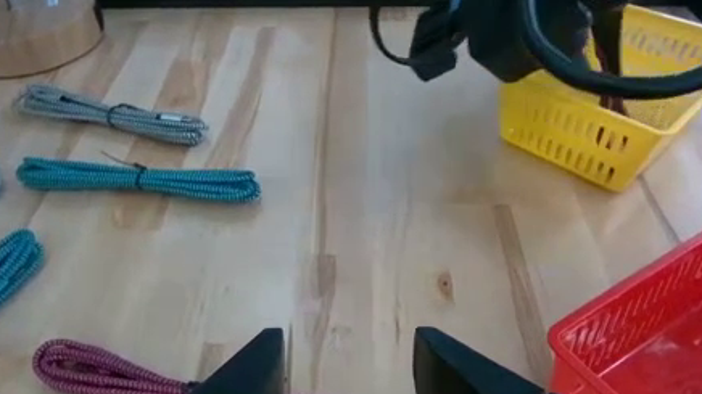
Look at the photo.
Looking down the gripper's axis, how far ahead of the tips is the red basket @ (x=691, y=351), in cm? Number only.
12.7
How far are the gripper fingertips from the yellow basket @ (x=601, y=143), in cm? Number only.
27.9
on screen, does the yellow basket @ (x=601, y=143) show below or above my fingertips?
above
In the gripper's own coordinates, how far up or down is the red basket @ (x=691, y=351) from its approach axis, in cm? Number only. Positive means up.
-7.1
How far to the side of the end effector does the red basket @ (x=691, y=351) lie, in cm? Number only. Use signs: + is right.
17.4
